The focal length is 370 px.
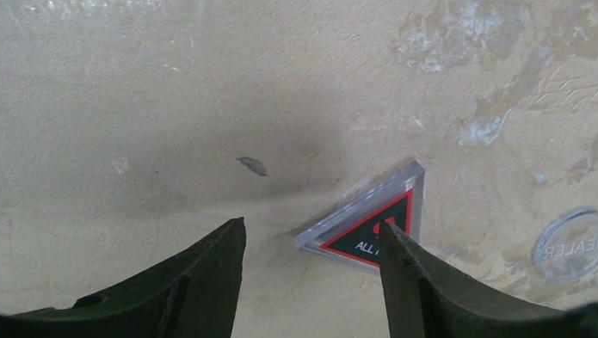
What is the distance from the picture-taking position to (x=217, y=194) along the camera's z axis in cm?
17.5

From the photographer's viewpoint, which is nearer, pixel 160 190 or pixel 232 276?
pixel 232 276

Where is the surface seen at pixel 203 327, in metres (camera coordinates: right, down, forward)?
(-0.025, 0.042, 0.099)

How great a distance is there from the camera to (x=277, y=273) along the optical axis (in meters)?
0.20

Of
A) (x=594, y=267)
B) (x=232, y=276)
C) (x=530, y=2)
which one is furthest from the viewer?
(x=594, y=267)

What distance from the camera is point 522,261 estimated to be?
0.21m

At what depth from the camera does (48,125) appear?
156 millimetres

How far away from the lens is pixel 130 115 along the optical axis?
0.514ft

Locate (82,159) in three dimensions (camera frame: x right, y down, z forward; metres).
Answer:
(-0.091, -0.004, 0.163)

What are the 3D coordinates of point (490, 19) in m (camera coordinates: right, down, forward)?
(0.083, -0.065, 0.152)

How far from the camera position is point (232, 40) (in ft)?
0.48

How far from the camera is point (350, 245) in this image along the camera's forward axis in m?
0.18

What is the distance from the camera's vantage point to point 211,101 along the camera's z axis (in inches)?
6.18

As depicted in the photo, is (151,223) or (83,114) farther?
(151,223)

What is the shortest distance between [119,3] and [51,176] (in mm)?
79

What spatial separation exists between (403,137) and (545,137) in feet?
0.25

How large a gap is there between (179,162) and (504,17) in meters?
0.15

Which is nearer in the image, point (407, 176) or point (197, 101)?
point (197, 101)

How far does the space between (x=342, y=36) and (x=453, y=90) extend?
0.190 ft

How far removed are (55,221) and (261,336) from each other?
0.394ft

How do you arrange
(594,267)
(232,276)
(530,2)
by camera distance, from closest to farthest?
(232,276) < (530,2) < (594,267)

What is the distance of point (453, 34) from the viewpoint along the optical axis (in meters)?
0.15

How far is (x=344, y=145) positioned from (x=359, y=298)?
0.10m
